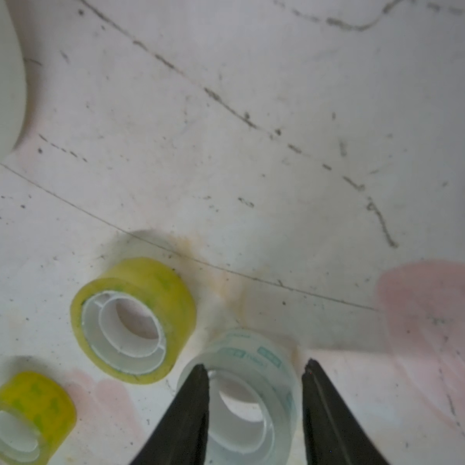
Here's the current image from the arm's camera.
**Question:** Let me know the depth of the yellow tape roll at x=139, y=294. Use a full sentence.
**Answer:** The distance between the lens and the yellow tape roll at x=139, y=294 is 9.4cm.

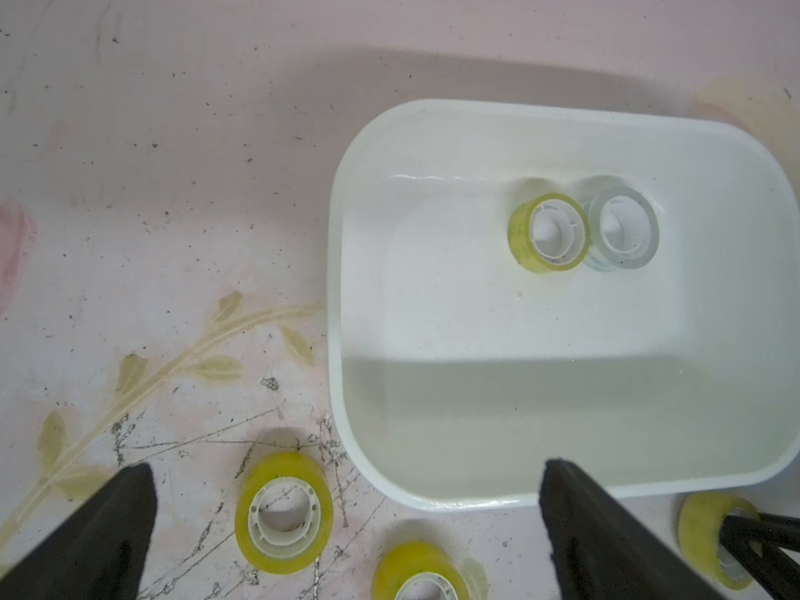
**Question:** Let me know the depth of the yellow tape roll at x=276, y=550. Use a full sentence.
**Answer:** The distance between the lens and the yellow tape roll at x=276, y=550 is 21.2cm.

